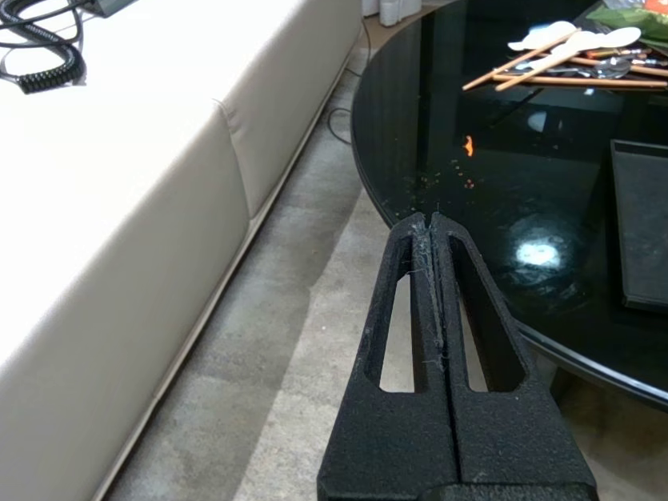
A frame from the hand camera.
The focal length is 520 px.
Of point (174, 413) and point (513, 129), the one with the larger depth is point (174, 413).
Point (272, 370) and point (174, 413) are 0.177 m apart.
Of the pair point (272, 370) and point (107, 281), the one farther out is point (272, 370).
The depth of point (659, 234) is 0.489 m.
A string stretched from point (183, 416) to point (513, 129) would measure 0.695 m.
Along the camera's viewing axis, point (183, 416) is 0.904 m out.
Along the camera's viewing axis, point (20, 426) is 0.537 m out.
